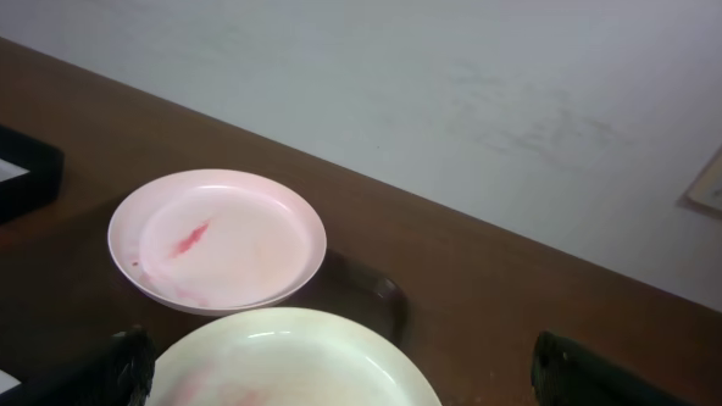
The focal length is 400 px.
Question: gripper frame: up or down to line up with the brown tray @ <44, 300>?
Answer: Shift down.

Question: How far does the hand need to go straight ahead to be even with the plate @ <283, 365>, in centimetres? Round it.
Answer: Still 13 centimetres.

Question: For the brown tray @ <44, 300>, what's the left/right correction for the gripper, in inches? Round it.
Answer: Roughly 8 inches to the left.

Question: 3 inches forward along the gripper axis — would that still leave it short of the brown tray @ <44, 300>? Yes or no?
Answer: yes

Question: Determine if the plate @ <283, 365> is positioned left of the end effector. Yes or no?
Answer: yes

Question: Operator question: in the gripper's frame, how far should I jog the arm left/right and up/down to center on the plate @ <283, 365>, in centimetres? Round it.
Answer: Shift 4 centimetres to the left and 14 centimetres down.

